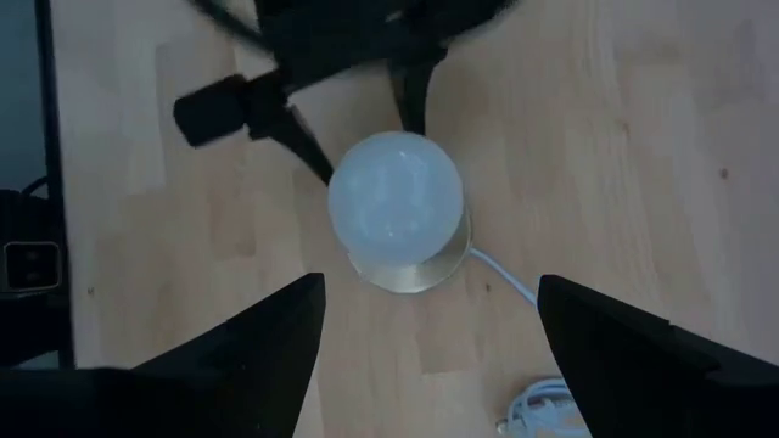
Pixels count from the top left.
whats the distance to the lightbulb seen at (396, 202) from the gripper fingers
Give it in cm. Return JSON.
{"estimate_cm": 6.9}
